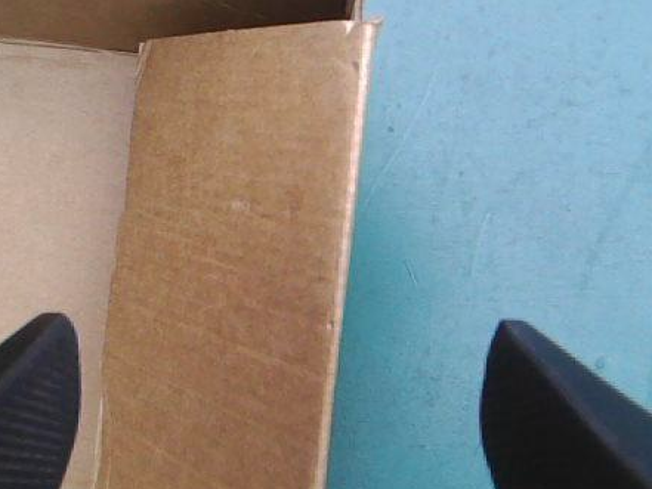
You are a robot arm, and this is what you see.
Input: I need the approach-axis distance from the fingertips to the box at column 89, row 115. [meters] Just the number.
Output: 0.174
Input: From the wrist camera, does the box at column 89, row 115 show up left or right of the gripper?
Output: left
